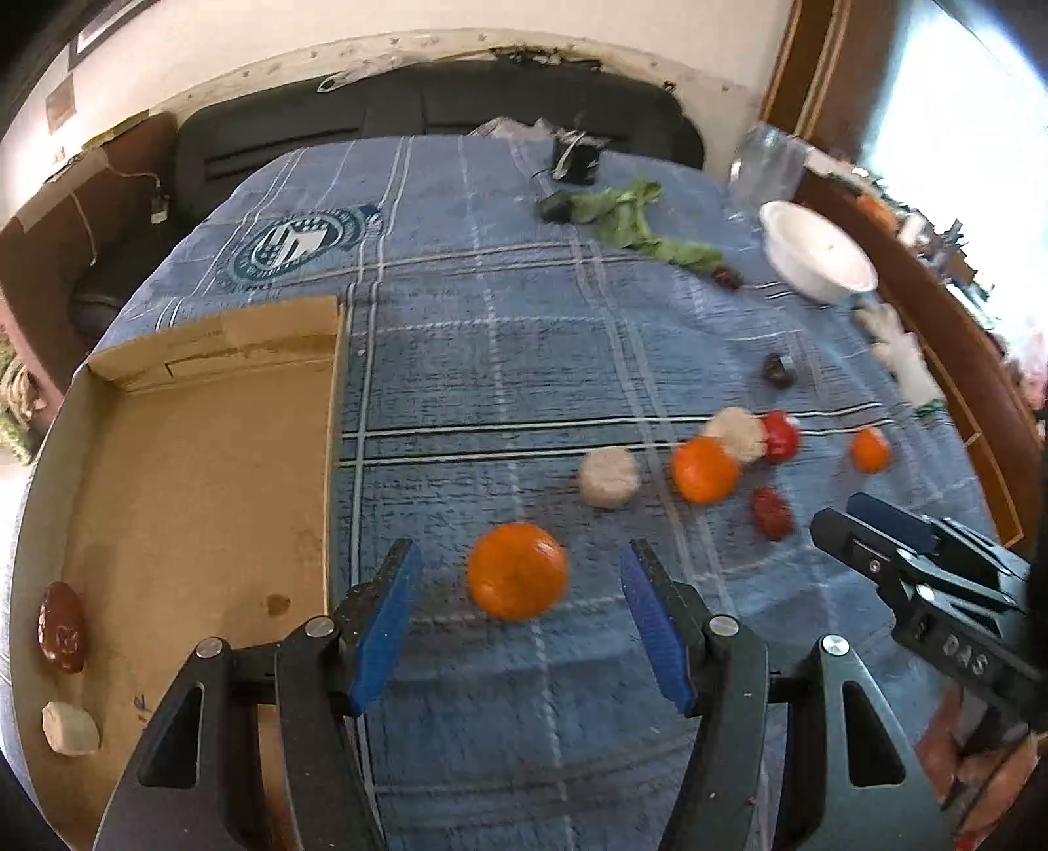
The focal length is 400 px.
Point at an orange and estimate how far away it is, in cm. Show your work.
Pixel: (515, 568)
Edge pixels: (467, 572), (568, 572)
Apparent span = 568 - 467 = 101 px
Real span: about 3.5 cm
Depth = focal length * real span / apparent span = 400 * 3.5 / 101 = 13.9 cm
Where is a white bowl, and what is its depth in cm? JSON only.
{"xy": [820, 261], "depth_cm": 34.3}
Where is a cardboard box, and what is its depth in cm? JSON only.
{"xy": [180, 489], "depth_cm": 14.4}
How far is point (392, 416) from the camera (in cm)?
18.9
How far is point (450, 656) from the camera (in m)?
0.132
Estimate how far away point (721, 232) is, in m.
0.373
